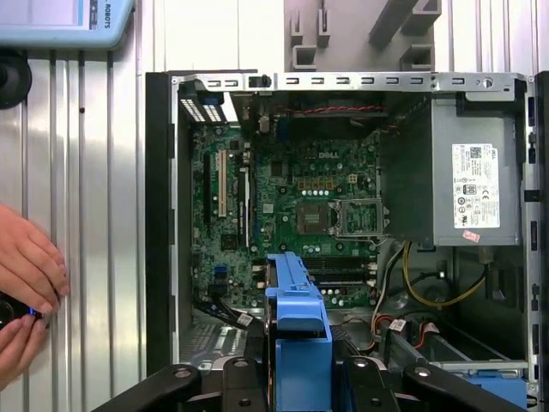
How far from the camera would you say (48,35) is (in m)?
0.437

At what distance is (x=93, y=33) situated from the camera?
436 mm

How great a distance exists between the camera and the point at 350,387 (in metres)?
0.101

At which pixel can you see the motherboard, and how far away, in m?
[292,215], 0.452 m

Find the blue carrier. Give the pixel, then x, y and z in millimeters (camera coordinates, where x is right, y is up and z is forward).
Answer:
(298, 319), at (10, -42, 130)

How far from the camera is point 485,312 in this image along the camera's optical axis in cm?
37.3

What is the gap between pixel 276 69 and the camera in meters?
0.474

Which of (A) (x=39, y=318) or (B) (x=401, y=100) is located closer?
(B) (x=401, y=100)

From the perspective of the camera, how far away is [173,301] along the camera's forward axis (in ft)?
0.975

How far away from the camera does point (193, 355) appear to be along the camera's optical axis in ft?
1.119

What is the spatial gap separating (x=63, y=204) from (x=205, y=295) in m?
0.237

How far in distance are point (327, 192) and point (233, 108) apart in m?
0.159

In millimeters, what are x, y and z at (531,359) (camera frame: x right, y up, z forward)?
(231, -133, 300)

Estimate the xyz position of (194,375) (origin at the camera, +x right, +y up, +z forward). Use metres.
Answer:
(-0.024, -0.052, 0.105)

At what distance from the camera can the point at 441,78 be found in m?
0.300

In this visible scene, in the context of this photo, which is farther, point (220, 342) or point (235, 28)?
point (235, 28)

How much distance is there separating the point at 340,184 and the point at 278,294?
0.322 m

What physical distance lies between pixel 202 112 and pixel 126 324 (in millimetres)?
306

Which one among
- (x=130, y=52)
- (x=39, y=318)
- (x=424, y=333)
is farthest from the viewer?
(x=130, y=52)
